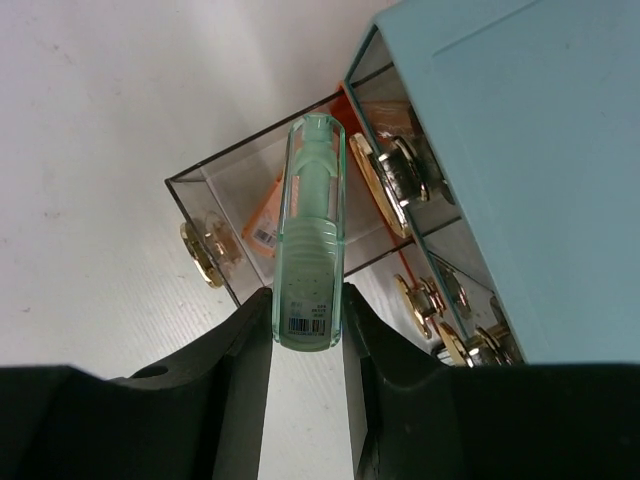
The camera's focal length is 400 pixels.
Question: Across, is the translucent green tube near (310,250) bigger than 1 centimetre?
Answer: yes

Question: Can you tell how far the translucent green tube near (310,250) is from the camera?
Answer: The translucent green tube near (310,250) sits about 135 millimetres away.

